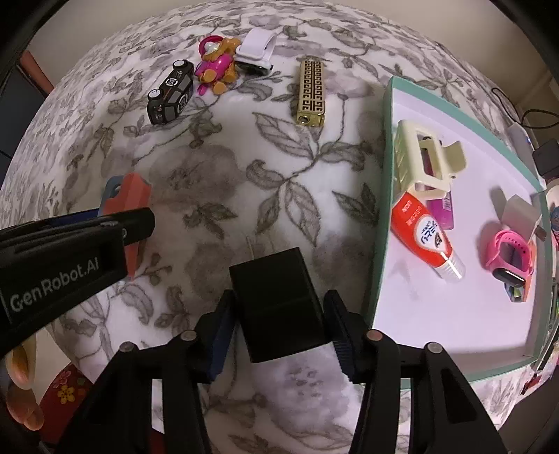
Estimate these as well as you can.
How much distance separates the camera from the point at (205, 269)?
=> 5.0 in
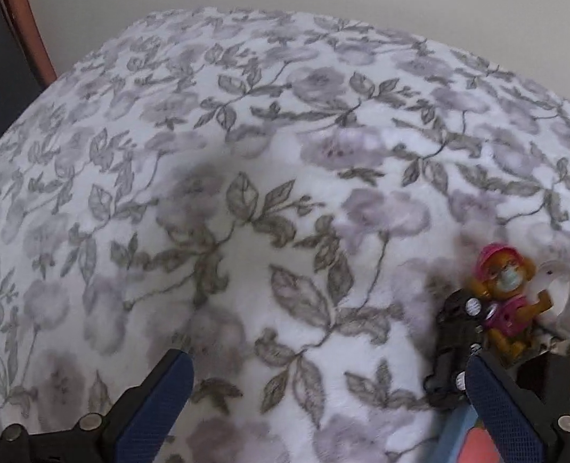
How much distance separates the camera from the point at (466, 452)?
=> 5.1 in
